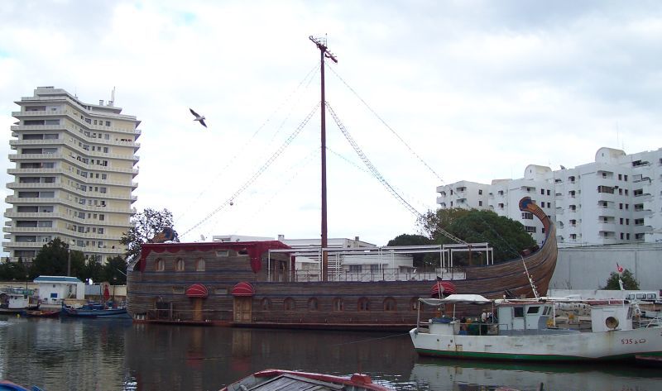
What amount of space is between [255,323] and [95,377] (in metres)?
17.1

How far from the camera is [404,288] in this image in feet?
103

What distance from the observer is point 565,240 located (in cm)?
6419

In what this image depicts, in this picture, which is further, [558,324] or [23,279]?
[23,279]

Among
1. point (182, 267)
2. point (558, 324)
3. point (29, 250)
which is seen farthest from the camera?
point (29, 250)

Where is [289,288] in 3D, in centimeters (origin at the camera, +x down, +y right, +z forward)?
(509, -229, 3369)

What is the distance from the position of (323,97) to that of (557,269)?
24019 mm

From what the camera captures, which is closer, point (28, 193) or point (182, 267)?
point (182, 267)

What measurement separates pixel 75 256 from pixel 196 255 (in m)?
32.7

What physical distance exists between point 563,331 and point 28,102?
73796 millimetres

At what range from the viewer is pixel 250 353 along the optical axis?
870 inches

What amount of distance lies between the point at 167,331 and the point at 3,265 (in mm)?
40574

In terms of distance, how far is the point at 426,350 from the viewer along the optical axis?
21.7 m

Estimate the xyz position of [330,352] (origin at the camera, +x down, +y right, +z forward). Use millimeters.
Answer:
(5699, -15, 22250)

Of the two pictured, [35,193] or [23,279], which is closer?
[23,279]

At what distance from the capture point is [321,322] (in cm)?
3284

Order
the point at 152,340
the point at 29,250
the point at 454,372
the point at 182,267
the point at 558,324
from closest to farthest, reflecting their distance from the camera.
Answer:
the point at 454,372 < the point at 558,324 < the point at 152,340 < the point at 182,267 < the point at 29,250

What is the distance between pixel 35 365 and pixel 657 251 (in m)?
41.4

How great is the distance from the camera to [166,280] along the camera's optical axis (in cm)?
3666

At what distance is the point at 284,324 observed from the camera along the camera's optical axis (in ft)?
109

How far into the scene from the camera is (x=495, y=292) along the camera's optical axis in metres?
30.0

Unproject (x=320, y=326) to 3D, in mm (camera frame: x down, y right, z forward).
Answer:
(6968, -551, 32719)

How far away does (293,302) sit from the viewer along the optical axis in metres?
33.7
